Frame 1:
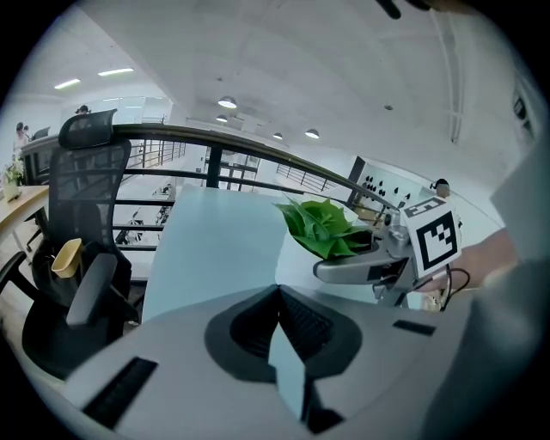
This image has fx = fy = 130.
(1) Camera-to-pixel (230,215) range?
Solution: Depth: 0.4 metres.
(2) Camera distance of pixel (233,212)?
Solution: Estimated at 0.4 metres.
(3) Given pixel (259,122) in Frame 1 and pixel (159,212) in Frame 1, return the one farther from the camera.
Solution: It would be pixel (259,122) in Frame 1.
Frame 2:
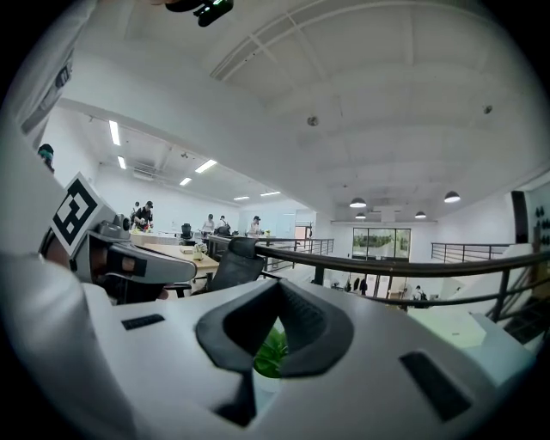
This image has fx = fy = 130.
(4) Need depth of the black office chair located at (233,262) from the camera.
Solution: Depth: 1.1 metres.
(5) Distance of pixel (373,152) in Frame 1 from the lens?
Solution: I'd estimate 3.3 metres.
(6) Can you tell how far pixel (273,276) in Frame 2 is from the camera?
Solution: About 1.0 metres from the camera.
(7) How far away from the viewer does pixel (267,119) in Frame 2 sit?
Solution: About 2.3 metres from the camera.
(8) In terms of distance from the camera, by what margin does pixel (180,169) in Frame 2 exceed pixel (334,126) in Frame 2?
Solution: Something like 2.2 metres.
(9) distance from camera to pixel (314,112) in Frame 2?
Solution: Depth: 2.2 metres.
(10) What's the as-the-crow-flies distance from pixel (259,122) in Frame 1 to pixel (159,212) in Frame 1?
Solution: I'd say 6.0 metres.
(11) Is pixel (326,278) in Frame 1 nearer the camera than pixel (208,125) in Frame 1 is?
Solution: Yep
